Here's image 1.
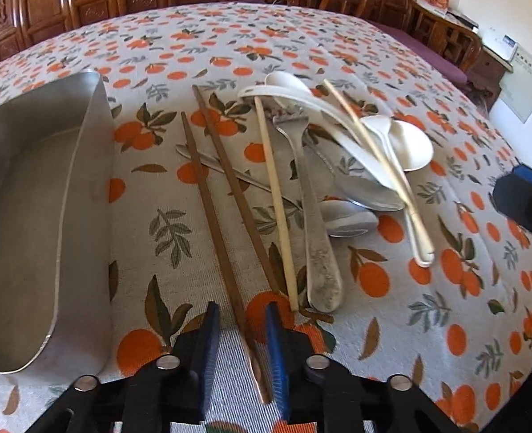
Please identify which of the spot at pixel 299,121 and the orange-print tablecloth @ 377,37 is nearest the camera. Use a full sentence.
For the spot at pixel 299,121 versus the orange-print tablecloth @ 377,37, closer to the camera is the spot at pixel 299,121.
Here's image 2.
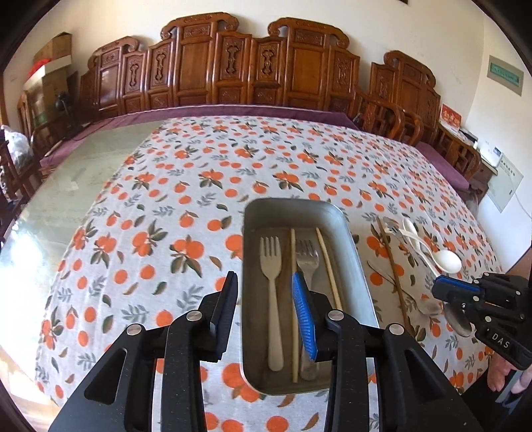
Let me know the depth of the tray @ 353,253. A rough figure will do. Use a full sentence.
In this image, the depth of the tray @ 353,253 is roughly 21cm.
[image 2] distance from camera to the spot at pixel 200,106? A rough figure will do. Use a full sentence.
The camera sees the spot at pixel 200,106 at a depth of 104cm.
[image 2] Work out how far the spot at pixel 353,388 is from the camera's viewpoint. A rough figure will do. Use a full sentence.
The spot at pixel 353,388 is at a depth of 4cm.
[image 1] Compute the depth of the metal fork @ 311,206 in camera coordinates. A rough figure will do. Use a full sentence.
Relative to the camera, the metal fork @ 311,206 sits at a depth of 16cm.
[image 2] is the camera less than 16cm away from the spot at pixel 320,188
no
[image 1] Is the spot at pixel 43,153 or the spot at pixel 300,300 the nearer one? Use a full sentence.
Comparing how far the spot at pixel 43,153 and the spot at pixel 300,300 are from the camera, the nearer is the spot at pixel 300,300.
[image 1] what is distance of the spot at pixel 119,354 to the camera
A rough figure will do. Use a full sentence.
Measured from the camera, the spot at pixel 119,354 is 11cm away.
